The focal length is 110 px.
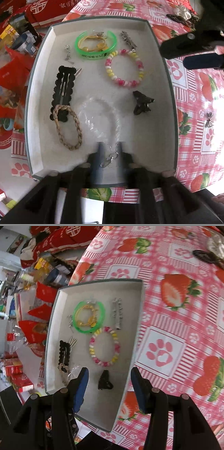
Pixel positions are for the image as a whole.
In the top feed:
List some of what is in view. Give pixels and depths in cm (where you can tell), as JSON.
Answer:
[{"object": "grey tray", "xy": [169, 89], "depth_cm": 13.4}, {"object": "small dark charm", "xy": [209, 119]}, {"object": "clear bead bracelet", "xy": [99, 113]}, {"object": "black scalloped clip", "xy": [63, 89], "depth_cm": 14.1}, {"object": "green bangle", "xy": [95, 45]}, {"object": "spiked silver clip", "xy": [128, 40], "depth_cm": 17.1}]

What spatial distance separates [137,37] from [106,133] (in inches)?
7.79

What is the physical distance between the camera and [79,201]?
0.041 m

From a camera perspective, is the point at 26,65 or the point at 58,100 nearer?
the point at 58,100

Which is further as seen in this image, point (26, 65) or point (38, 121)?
point (26, 65)

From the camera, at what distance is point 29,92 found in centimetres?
12.3

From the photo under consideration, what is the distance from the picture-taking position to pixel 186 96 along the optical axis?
0.167m

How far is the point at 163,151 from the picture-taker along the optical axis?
0.142 metres

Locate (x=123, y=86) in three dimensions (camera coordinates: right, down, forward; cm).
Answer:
(1.8, -3.9, 15.8)

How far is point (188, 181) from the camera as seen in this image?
0.141m

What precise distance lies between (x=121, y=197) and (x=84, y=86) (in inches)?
7.47

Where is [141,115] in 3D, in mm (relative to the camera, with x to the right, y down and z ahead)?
(44, 5, 152)

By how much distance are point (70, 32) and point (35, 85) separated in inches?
5.75

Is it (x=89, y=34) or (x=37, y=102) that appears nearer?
(x=37, y=102)

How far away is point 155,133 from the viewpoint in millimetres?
149

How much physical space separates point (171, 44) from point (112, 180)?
0.174m

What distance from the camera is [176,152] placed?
117mm

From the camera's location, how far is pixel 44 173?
0.399ft
